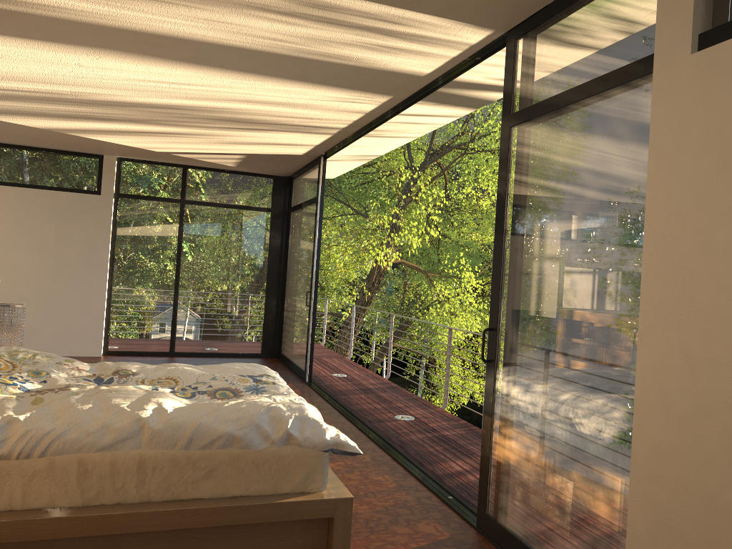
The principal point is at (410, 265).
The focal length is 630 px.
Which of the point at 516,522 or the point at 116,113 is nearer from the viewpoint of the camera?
the point at 516,522

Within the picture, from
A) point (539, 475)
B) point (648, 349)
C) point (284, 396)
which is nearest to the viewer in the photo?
point (648, 349)

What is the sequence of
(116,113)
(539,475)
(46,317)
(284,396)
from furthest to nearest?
(46,317), (116,113), (284,396), (539,475)

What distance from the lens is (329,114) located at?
480cm

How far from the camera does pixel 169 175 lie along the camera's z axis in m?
8.13

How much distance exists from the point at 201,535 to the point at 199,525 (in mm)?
108

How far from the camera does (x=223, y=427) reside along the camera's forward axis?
8.62 feet

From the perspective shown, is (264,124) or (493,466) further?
(264,124)

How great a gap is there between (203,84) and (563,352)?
2575 millimetres

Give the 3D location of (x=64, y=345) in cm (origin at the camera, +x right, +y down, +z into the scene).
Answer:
(-417, 97, 761)

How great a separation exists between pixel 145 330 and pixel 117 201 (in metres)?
1.66

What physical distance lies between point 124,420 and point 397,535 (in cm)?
135

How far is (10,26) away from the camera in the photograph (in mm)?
2592

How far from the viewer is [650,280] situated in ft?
6.83

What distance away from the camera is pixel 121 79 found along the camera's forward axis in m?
3.47

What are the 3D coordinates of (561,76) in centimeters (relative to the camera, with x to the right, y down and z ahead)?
(65, -81, 270)

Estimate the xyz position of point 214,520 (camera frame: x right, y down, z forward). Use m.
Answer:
(-0.77, 1.01, 2.49)

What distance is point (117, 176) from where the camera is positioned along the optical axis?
7.91m

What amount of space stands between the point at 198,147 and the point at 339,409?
272cm

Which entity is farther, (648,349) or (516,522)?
(516,522)

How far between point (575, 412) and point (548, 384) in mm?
206

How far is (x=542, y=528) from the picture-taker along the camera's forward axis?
2.61m

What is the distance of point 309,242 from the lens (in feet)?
23.7
